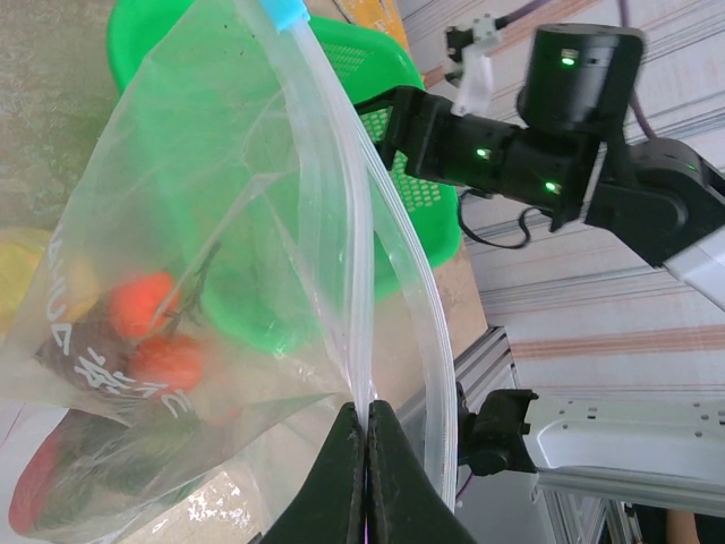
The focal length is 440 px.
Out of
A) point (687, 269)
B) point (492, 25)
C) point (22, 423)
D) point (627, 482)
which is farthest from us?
point (627, 482)

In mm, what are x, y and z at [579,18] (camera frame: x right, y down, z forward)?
(326, -368, 642)

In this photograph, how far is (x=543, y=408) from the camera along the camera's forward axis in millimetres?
481

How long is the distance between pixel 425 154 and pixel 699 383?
0.617 meters

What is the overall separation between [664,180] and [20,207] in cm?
42.3

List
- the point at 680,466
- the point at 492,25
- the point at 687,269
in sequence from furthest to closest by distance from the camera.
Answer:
the point at 680,466 > the point at 492,25 > the point at 687,269

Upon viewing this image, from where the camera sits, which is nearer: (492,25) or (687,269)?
(687,269)

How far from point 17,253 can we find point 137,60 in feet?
0.468

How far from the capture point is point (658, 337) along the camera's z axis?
677 mm

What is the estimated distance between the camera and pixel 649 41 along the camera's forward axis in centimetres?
60.2

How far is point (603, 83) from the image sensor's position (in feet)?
0.917

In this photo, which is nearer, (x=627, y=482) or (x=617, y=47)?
(x=617, y=47)

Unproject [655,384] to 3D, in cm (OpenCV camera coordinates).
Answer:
(47.4, 18.4, 69.5)

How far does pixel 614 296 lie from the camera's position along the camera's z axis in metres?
0.699

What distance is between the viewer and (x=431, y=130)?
349 mm

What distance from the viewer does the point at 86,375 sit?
268mm

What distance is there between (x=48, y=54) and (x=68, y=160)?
7.9 cm

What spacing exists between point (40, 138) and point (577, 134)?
0.373m

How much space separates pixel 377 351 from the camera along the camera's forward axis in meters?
0.540

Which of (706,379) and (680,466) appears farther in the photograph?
(706,379)

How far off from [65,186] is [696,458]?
22.28 inches

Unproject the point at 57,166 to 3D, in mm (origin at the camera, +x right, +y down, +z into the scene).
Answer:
(-214, -73, 311)

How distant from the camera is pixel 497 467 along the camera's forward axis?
492 millimetres
